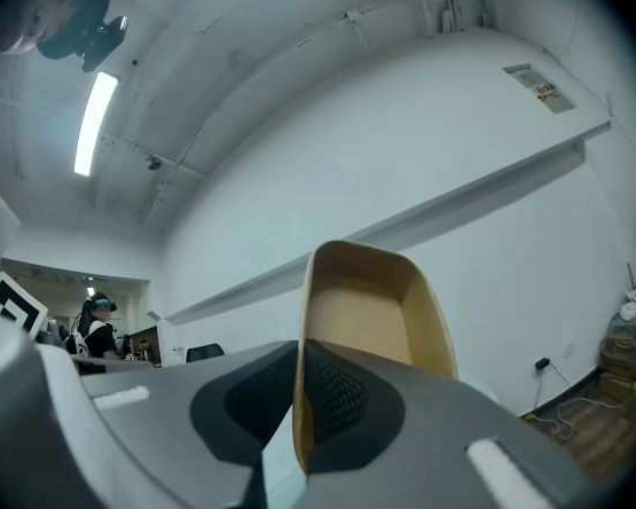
Input: For my depth test, please say which of the spot at pixel 306,180 and the spot at pixel 209,239 is the farther object. Reply in plain English.
Output: Probably the spot at pixel 209,239.
Input: Please verify whether the lens is less than 0.52 metres from the spot at pixel 426,134.
Output: No
Input: Which is nearer to the camera, would you say: the spot at pixel 284,307 or the spot at pixel 201,251? Reply in plain English.
Output: Should be the spot at pixel 284,307.
Input: How far from the camera would you say the spot at pixel 238,106 is in meters? Reply in plain English.
Output: It's 1.28 metres away.
Input: Is it more than 0.8 metres from the camera to the spot at pixel 205,110?
Output: Yes
Input: Between the spot at pixel 306,180 and the spot at pixel 205,110, what's the distance in meters? Reply in plain English.
Output: They're about 1.44 metres apart.
